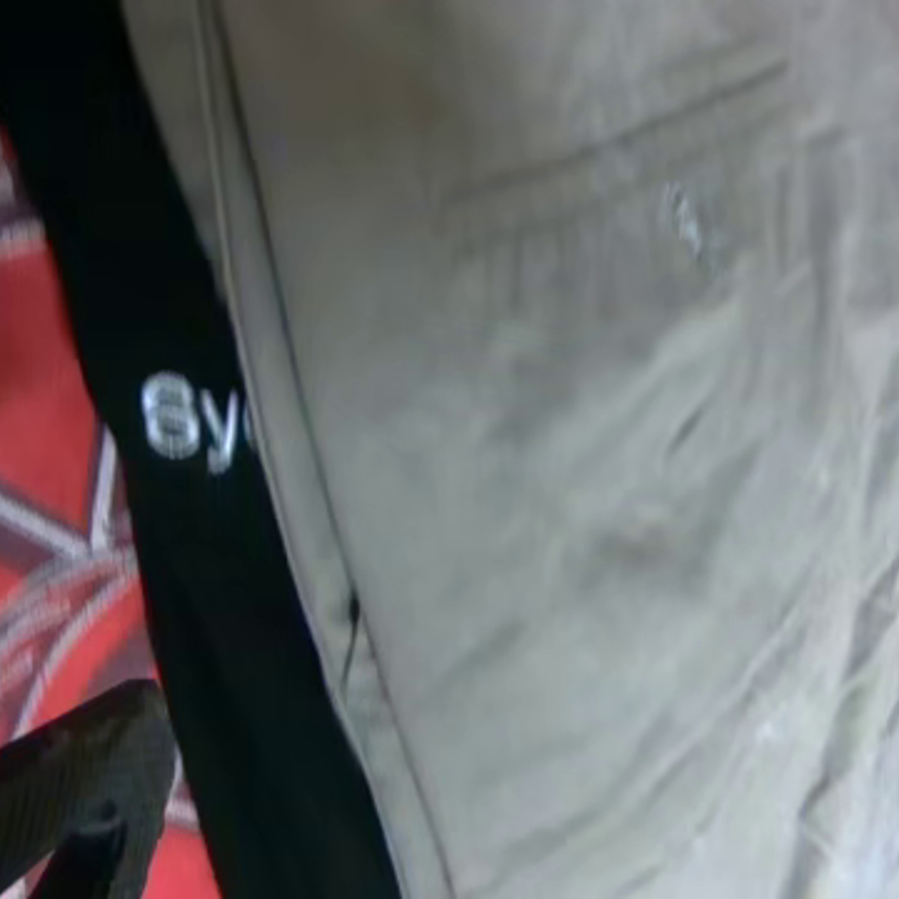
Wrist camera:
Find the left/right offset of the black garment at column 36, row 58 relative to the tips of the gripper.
Something like 77 mm to the left.

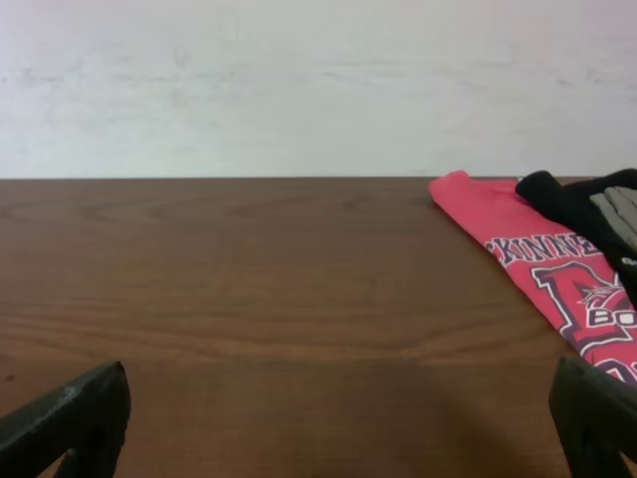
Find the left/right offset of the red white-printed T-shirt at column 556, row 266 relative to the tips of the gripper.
Something like 208 mm to the right.

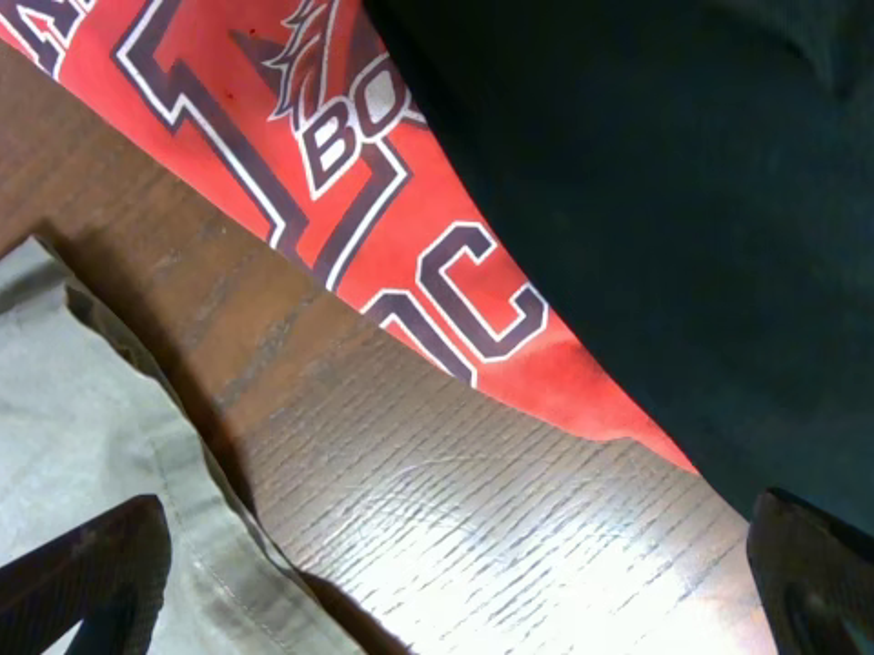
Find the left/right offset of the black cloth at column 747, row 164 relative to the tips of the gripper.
Something like 99 mm to the right.

